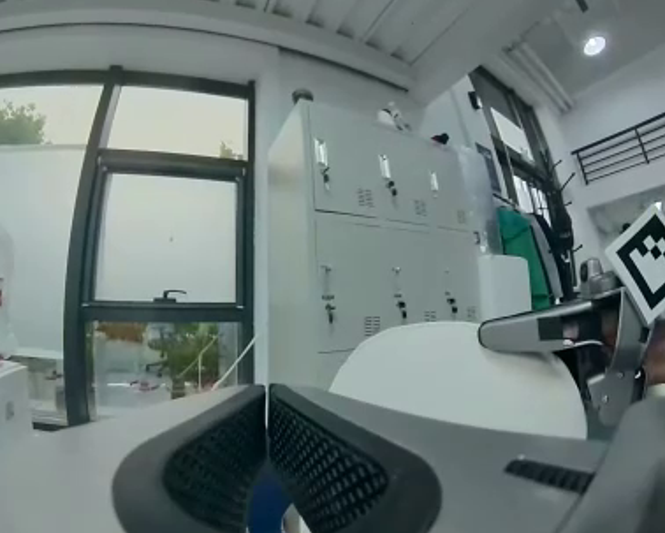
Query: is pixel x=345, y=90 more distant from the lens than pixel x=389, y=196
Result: yes
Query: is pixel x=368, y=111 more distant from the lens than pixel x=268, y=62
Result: yes
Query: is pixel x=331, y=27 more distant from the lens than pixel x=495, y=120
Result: no
